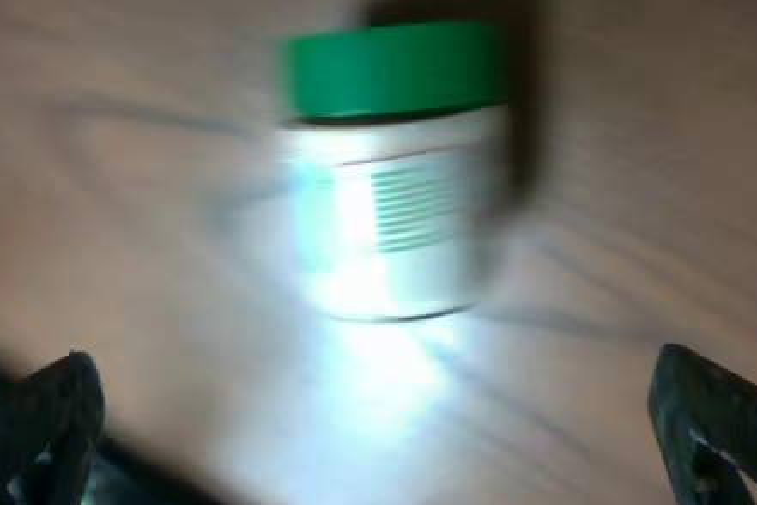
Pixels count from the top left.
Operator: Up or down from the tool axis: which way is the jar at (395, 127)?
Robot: up
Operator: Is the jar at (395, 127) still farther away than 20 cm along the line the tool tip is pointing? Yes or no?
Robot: no
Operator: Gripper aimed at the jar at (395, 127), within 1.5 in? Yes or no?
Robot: yes
